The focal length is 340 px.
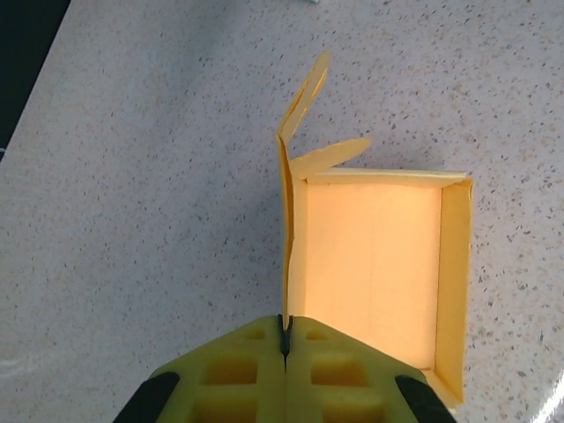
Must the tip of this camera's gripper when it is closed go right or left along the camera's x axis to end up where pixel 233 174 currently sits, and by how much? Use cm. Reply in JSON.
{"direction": "left", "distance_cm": 4.8}

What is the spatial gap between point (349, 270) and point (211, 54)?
267 mm

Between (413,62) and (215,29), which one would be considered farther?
(215,29)

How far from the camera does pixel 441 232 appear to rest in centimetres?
25.1

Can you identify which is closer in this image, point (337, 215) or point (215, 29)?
point (337, 215)

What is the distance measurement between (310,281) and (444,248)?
0.100 meters

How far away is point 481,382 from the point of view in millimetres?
242

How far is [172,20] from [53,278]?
0.345 meters

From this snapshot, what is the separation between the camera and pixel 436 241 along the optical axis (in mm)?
254

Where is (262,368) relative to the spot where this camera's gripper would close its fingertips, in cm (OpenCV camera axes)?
(-0.5, -0.4, -2.8)

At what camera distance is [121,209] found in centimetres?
39.2

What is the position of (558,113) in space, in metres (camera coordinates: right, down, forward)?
(0.194, -0.069, 0.239)

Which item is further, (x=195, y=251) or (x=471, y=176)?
(x=195, y=251)

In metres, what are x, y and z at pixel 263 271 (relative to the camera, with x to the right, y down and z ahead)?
(-0.017, 0.056, 0.316)

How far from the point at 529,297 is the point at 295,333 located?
0.232 metres

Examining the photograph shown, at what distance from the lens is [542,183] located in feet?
0.783

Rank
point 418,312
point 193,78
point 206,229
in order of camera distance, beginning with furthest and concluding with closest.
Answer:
point 193,78
point 206,229
point 418,312

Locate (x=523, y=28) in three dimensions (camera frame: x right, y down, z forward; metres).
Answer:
(0.179, -0.135, 0.252)

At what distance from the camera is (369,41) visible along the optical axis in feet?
0.973

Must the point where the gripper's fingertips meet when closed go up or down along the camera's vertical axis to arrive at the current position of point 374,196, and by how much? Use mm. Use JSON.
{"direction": "up", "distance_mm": 45}

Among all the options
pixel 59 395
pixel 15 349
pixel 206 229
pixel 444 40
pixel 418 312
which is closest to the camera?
pixel 418 312

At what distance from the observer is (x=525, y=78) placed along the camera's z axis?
0.814ft

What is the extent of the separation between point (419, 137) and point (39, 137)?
481 millimetres

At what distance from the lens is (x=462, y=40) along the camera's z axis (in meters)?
0.267

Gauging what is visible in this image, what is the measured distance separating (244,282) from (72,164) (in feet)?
0.933

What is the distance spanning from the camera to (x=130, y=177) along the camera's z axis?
39.1 centimetres

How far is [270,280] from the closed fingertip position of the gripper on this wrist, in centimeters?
22.2
